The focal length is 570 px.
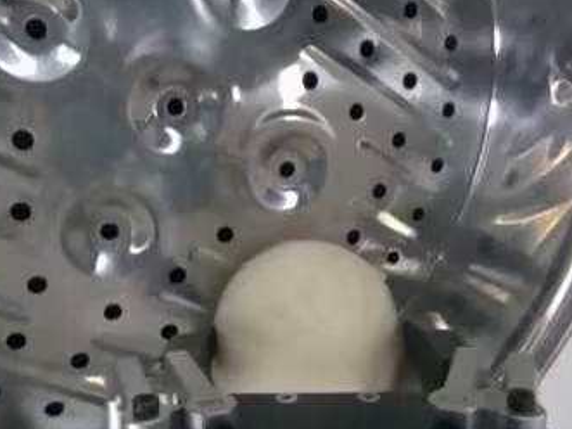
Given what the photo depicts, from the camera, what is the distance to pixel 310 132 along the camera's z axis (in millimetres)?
227

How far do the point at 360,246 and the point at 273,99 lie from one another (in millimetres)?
77

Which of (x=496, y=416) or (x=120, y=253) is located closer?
(x=496, y=416)

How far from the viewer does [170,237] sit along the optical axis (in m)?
0.220

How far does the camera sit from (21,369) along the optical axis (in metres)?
0.214

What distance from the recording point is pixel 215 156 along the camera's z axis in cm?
21.6

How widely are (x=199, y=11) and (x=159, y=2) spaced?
0.046 ft

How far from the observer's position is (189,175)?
0.215 metres

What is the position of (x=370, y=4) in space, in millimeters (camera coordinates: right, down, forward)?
(33, -82, 222)

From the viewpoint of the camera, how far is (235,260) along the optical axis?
23.2 cm

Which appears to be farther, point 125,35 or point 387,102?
point 387,102

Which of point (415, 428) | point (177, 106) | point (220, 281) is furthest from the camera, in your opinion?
point (220, 281)

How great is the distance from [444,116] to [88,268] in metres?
0.161

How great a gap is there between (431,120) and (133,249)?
136 millimetres

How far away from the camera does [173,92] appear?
20.4 cm

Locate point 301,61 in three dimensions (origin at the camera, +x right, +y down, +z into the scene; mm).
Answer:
(6, -59, 218)

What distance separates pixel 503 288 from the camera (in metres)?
0.242

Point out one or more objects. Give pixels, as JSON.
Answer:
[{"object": "bun", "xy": [303, 313]}]
